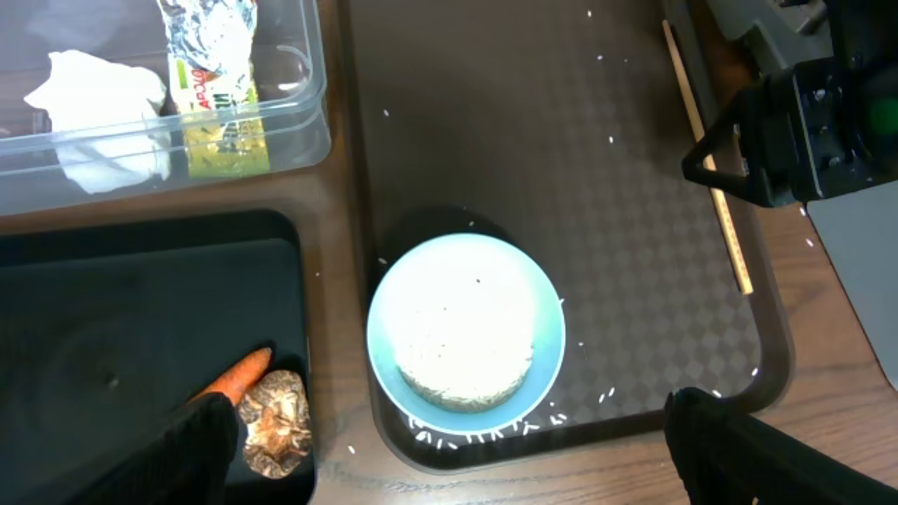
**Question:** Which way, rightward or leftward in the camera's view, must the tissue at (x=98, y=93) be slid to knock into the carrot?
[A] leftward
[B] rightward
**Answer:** [B]

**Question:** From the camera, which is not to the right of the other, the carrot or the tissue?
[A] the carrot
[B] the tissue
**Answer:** [B]

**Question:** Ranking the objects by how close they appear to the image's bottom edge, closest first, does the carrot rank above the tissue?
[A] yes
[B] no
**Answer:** [A]

